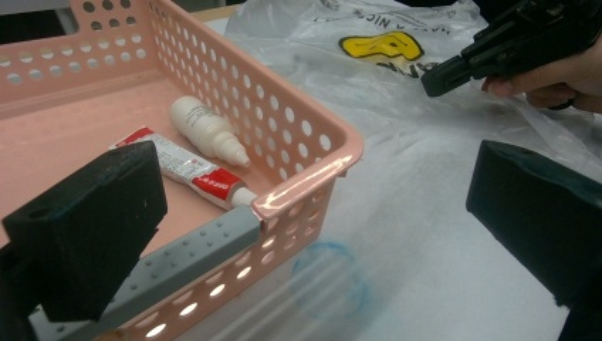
Input: What would the coordinates of the red-and-white tube be in the camera's reference frame (x right, y down, z forward), in millimetres?
Output: (-57, 8, 202)
Input: Give me the signed offset of the small white bottle from the camera along each of the axes x right, y down, z forward, in millimetres.
Output: (-69, -31, 225)
